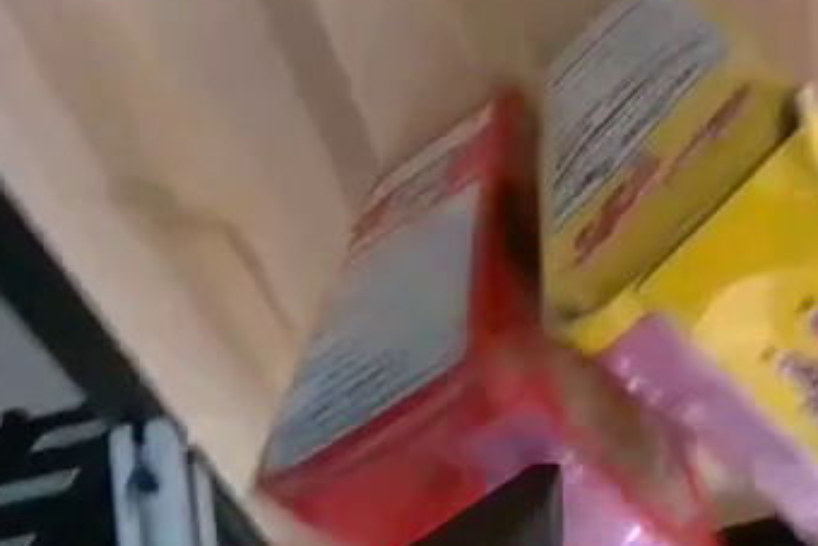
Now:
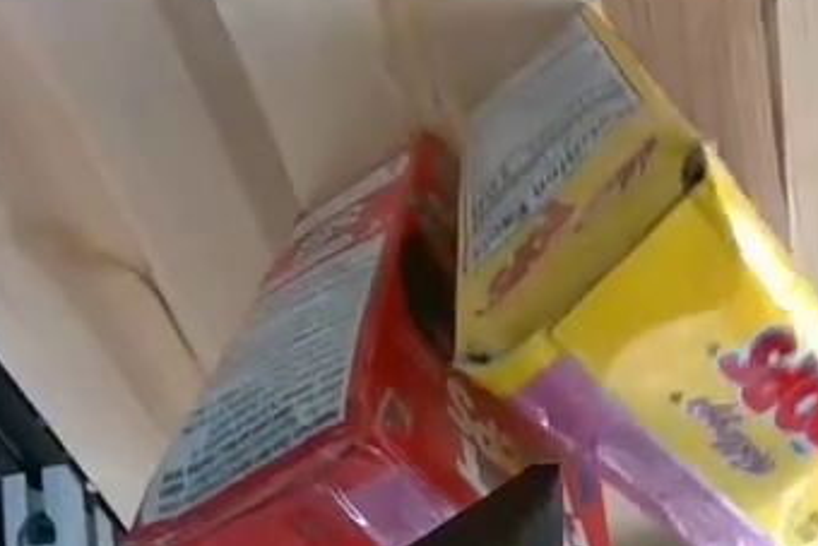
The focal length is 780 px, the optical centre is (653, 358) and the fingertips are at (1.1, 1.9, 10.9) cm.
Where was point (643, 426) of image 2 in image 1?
[733, 384]
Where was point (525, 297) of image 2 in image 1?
[612, 252]
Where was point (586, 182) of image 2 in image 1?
[675, 133]
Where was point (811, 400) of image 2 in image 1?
out of view
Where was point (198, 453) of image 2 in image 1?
[306, 402]
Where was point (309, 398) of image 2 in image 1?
[413, 350]
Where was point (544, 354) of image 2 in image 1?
[632, 311]
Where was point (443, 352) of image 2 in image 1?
[535, 308]
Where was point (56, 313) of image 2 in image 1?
[152, 273]
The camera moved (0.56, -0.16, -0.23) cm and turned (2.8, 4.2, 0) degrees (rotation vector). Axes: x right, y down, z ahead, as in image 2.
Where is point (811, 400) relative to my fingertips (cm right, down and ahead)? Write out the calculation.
In image 1: out of view, so can't triangulate
Depth: about 10.7 cm
Right of the camera = (x - centre x) * depth / focal length = (811 - 653) * 10.7 / 780 = 2.2 cm
Down from the camera = (y - centre y) * depth / focal length = (400 - 358) * 10.7 / 780 = 0.6 cm
Offset = (right, down, depth) - fingertips = (2.2, 0.6, 10.7) - (1.1, 1.9, 10.9) = (1.1, -1.3, -0.2) cm
If I closed now, would that point be between the fingertips? maybe
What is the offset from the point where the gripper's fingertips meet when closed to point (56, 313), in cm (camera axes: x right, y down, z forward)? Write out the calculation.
In image 1: (152, 273)
Lens distortion: small, but there's too little parallax to triangulate reliably
Depth: about 20.6 cm
Right of the camera: about -16.0 cm
Down from the camera: about -1.2 cm
Offset = (right, down, depth) - fingertips = (-16.0, -1.2, 20.6) - (1.1, 1.9, 10.9) = (-17.1, -3.1, 9.7) cm
If I closed now, would that point be between the fingertips? no
